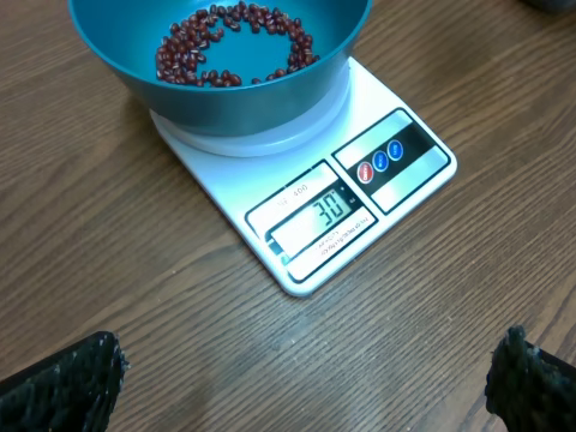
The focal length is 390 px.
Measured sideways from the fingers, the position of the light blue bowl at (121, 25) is 117 mm to the left.
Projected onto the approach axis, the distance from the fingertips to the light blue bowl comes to 193 mm.
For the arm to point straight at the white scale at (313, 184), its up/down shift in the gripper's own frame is 20 mm down.
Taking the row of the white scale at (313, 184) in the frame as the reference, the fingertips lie below it.
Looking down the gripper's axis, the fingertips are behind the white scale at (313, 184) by 167 mm.
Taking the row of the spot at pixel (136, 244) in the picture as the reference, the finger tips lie below it.
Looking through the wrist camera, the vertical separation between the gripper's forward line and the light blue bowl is 73 mm up.
